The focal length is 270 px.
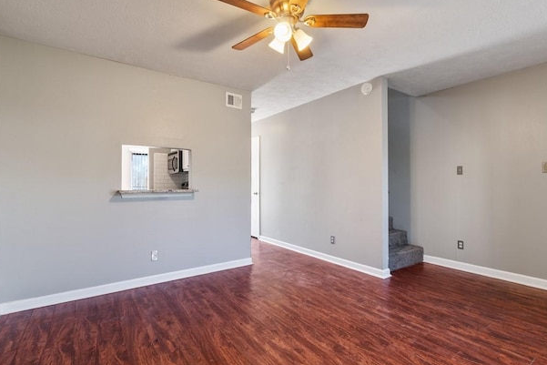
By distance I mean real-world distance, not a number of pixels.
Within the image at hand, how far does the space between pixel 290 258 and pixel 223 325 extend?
209 cm

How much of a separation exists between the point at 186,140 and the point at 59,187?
4.54 feet

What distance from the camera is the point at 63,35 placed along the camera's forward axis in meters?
2.47

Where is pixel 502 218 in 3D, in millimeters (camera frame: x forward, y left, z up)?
(3299, -2842, -452)

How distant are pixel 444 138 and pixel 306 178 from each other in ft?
6.96

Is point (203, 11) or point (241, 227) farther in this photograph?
point (241, 227)

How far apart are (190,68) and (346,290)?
3095mm

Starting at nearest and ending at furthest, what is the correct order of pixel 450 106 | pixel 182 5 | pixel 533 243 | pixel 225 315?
pixel 182 5
pixel 225 315
pixel 533 243
pixel 450 106

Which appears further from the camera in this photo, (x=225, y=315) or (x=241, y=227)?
(x=241, y=227)

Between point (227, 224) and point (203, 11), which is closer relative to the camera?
point (203, 11)

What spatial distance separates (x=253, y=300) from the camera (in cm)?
274

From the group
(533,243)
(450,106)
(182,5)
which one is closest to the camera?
(182,5)

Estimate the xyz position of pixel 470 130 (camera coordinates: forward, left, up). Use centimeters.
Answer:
(359, -264, 70)

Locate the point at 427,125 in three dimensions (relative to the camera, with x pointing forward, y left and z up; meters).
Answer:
(4.03, -2.32, 0.86)

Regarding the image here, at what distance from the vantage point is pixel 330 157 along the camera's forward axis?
13.6 feet

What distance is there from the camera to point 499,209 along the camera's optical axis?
3328mm

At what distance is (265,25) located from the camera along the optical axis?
7.59 feet

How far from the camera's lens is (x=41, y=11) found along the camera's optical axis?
84.2 inches

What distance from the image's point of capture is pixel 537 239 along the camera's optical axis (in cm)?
303

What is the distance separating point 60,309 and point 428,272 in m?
4.17

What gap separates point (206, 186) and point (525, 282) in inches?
159

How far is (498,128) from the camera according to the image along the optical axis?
334cm

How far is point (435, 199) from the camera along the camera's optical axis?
3954mm
